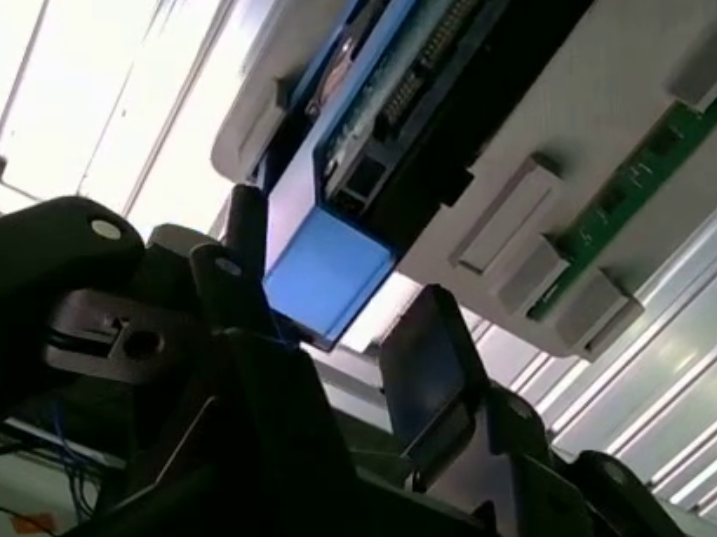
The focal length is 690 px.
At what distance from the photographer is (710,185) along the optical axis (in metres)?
0.32

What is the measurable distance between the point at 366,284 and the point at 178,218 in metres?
0.18

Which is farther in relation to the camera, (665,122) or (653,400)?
(653,400)

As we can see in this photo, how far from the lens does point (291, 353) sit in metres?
0.09

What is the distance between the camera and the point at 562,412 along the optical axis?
384 mm

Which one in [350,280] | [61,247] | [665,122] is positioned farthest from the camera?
[665,122]

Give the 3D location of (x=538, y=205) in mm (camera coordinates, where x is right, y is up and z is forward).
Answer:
(76, 26, 308)

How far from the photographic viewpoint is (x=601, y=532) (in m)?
0.11

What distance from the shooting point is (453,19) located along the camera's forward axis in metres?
0.14

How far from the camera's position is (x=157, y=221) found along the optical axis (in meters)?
0.31

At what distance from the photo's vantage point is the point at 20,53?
0.893 ft

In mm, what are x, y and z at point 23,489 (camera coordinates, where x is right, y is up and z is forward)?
(-661, -436, 1269)

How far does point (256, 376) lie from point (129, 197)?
0.24 meters

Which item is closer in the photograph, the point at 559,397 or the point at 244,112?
the point at 244,112

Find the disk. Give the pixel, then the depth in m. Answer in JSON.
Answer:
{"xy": [444, 47], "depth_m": 0.138}

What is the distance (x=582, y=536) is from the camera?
0.09m

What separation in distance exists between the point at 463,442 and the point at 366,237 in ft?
0.17

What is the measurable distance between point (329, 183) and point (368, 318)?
0.20m
